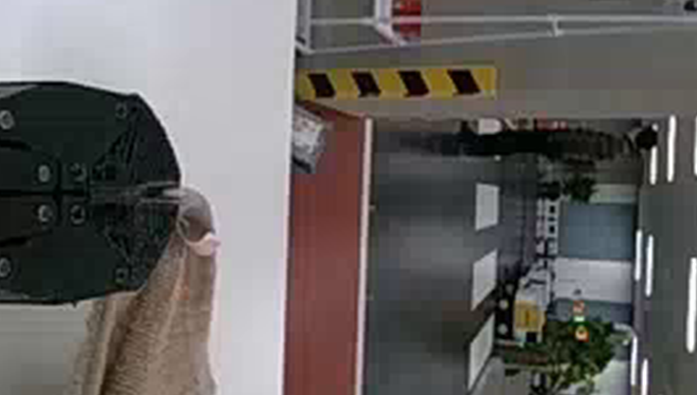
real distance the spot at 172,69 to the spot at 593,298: 49.5 feet
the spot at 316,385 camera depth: 9.0 feet
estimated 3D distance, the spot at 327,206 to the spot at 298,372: 2.5 feet
